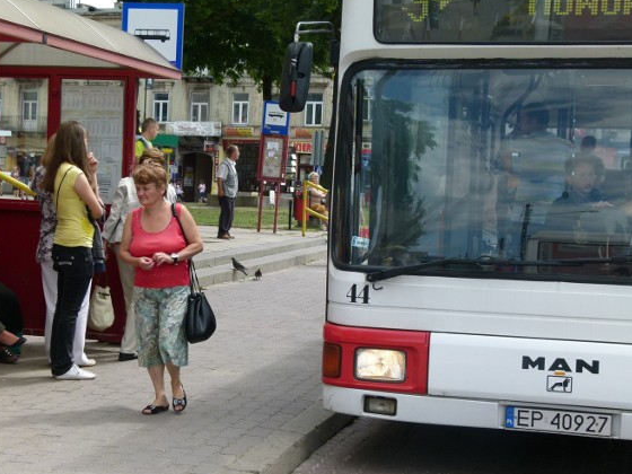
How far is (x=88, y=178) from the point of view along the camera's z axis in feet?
27.8

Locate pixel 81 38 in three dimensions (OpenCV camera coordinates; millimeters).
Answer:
(-1560, -1319, 8044)

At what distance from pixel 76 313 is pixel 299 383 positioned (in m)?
1.70

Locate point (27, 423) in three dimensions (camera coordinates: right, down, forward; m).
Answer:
(-1.67, 1.08, 6.98)

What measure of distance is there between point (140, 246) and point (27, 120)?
9.62 feet

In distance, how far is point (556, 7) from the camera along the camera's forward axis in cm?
619

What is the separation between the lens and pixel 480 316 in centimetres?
615

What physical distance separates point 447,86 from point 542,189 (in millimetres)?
725

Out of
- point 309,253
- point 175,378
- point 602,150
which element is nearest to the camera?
point 602,150

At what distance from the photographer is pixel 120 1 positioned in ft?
76.4

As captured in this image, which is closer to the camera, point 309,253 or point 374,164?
point 374,164

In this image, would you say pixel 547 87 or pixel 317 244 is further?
pixel 317 244

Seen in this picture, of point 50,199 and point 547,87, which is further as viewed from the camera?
point 50,199

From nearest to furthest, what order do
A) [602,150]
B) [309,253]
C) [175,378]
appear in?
[602,150] < [175,378] < [309,253]

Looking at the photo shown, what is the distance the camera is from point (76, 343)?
872 centimetres

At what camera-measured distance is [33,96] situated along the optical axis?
9894mm

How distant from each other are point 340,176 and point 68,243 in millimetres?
2628

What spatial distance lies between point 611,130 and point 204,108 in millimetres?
66010

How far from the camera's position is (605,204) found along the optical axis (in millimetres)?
6078

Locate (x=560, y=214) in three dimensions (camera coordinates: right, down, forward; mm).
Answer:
(1226, -110, 6091)

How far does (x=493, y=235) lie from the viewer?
617cm

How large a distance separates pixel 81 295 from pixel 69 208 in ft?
2.05

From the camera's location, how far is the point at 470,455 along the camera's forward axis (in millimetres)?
7164
